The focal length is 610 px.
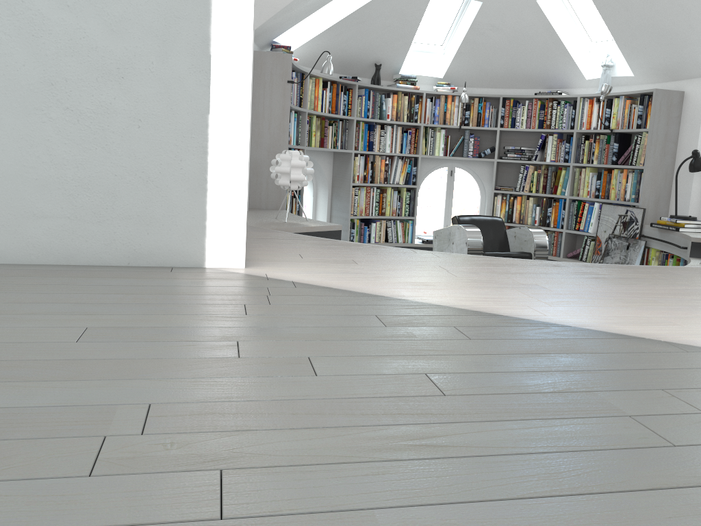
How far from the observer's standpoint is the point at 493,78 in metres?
7.52

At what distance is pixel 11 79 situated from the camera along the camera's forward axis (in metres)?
2.29

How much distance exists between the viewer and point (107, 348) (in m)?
1.47

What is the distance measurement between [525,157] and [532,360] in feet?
20.3

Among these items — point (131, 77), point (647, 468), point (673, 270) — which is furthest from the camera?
point (673, 270)

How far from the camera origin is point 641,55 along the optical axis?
622 centimetres

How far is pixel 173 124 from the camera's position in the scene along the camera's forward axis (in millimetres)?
2439

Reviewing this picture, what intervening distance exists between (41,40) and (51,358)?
1468mm

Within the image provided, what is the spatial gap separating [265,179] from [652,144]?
391 cm

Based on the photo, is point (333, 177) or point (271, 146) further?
point (333, 177)

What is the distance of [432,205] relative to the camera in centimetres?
3347

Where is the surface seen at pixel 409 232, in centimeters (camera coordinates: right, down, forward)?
(75, -15, 764)

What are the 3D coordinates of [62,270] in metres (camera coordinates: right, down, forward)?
(-1.11, 0.10, 2.33)

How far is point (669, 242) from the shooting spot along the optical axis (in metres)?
5.60

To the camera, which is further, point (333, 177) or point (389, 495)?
point (333, 177)

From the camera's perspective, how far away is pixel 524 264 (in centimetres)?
313

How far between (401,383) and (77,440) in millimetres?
663

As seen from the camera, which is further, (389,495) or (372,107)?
(372,107)

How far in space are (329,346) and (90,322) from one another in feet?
2.19

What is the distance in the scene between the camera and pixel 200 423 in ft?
3.58

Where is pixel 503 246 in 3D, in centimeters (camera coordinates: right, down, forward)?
(146, 2, 580)

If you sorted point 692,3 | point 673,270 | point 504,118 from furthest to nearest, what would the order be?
point 504,118
point 692,3
point 673,270

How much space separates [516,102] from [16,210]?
6.16 meters
